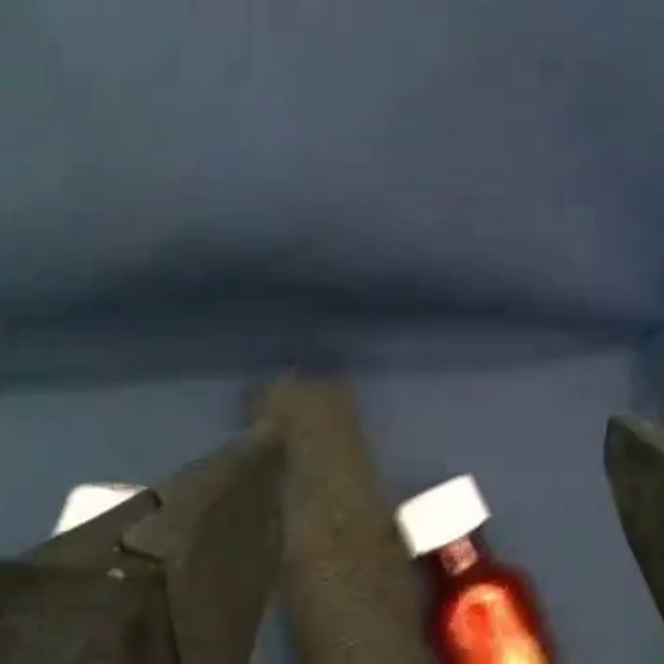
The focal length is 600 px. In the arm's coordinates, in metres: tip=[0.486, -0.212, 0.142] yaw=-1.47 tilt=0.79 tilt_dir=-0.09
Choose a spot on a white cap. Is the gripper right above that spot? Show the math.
White cap: pixel (443, 515)
Spot straight below the gripper: (356, 517)
Gap right in the picture ≈ 0.034 m
Gap up in the picture ≈ 0.002 m
Picture right, in the arm's axes = (cos(yaw), sin(yaw)) = (cos(-1.47), sin(-1.47)) = (0.101, -0.995)
Picture up, in the arm's axes = (-sin(yaw), cos(yaw)) = (0.995, 0.101)
Move = gap right · picture right + gap up · picture up = 0.034 · (0.101, -0.995) + 0.002 · (0.995, 0.101) = (0.005, -0.034) m
New position = tip + move = (0.486, -0.212) + (0.005, -0.034) = (0.491, -0.246) m
Distance to move = √(0.005² + (-0.034)²) = 0.034 m
Lined up (within 0.02 m)? 0.034 ≥ 0.02, so no
